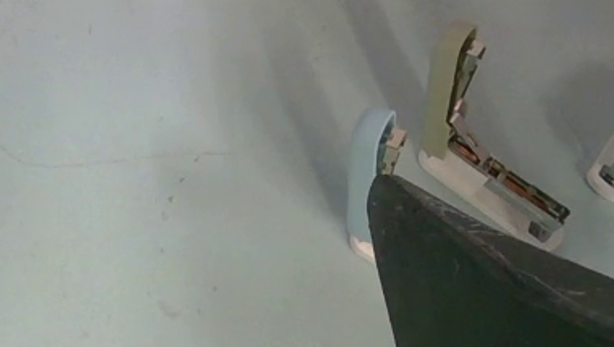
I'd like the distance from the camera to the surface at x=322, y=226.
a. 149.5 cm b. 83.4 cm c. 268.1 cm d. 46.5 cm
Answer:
d
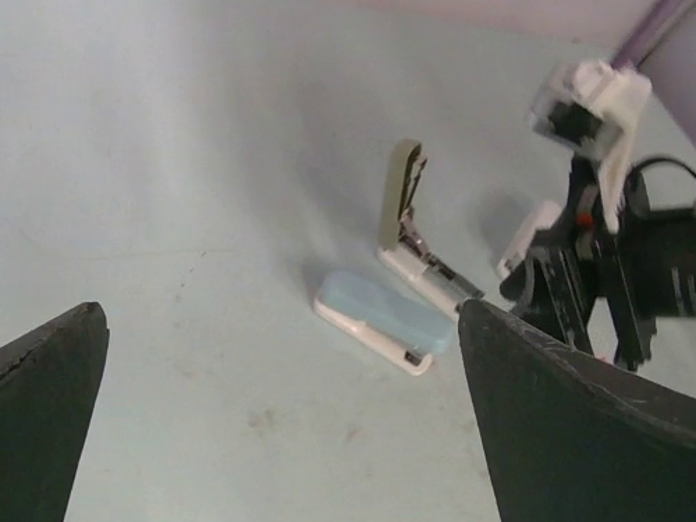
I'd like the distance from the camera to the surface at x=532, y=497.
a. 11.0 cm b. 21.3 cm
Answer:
a
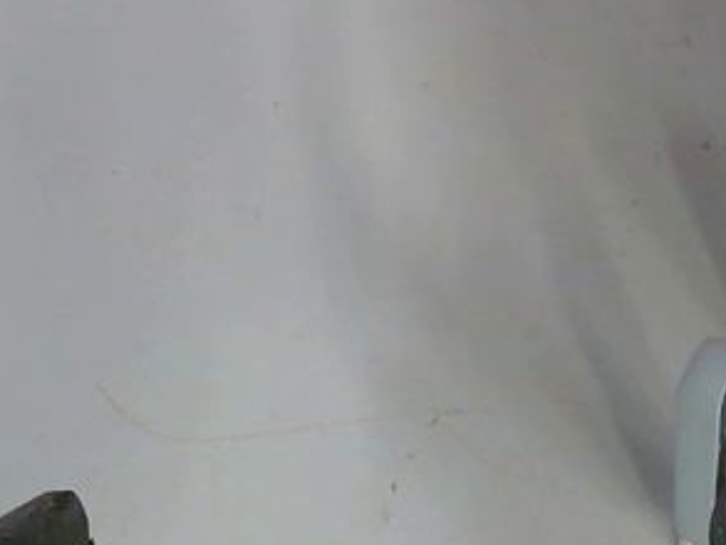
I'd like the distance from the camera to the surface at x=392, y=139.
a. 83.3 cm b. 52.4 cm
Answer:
b
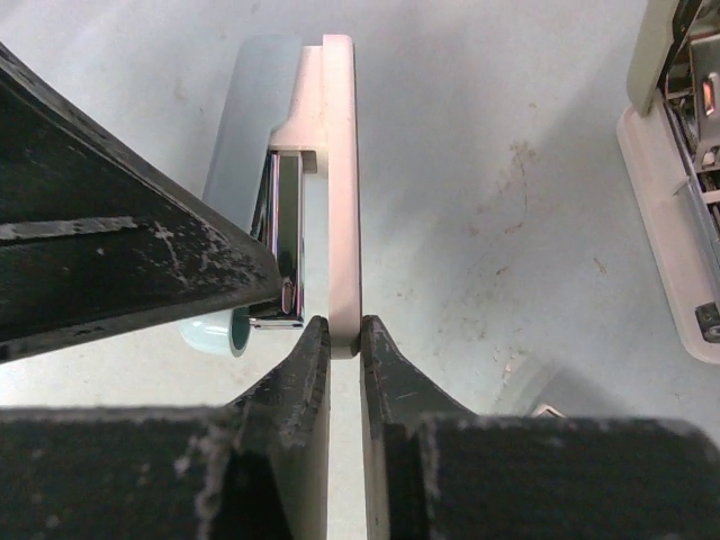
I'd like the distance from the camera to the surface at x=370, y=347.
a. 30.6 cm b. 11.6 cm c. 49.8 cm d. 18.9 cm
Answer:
b
